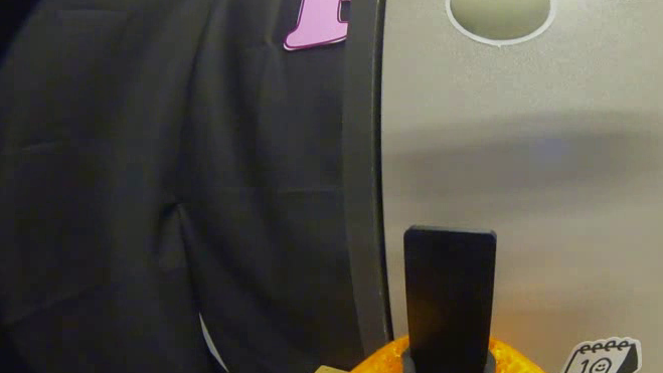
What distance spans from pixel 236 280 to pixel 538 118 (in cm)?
73.1

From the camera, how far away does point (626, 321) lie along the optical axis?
0.086 m

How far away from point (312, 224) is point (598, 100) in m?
0.571

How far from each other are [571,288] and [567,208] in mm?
41

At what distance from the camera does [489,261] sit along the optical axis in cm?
8.1

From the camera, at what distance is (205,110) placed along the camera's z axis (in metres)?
0.697

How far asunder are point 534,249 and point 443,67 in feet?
0.315

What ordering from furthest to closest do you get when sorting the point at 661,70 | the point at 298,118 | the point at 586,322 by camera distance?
the point at 298,118
the point at 586,322
the point at 661,70

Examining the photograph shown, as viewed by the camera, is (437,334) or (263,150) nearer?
(437,334)

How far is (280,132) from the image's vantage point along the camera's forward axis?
634 mm

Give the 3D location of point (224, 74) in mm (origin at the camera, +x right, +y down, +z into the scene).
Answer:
(-264, -279, 675)

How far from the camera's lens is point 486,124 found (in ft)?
0.376

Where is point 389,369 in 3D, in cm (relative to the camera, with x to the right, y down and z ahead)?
(1.4, 7.0, 9.3)

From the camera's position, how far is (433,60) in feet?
0.408

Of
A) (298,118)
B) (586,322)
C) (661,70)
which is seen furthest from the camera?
(298,118)

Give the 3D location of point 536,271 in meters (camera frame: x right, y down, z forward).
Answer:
(0.083, 0.041, 0.109)

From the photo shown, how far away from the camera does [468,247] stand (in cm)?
8.4

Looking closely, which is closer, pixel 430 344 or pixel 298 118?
pixel 430 344

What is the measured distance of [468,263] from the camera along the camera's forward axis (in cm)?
8.5

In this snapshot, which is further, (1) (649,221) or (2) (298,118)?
(2) (298,118)

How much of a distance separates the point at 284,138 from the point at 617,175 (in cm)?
59.0

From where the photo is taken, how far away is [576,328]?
0.326ft

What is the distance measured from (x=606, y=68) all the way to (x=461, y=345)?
0.439 feet
